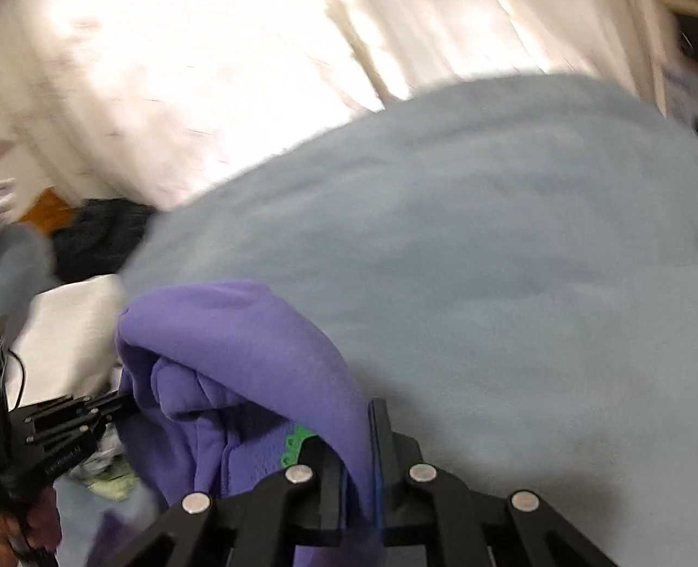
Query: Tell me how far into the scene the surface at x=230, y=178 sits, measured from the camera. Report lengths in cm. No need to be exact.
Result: 108
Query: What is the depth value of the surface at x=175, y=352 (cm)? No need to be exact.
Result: 13
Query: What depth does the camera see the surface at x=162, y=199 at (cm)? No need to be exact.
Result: 118
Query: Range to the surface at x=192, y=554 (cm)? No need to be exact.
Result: 5
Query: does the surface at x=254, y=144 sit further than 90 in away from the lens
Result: No
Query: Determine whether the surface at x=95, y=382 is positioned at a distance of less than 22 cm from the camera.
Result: No
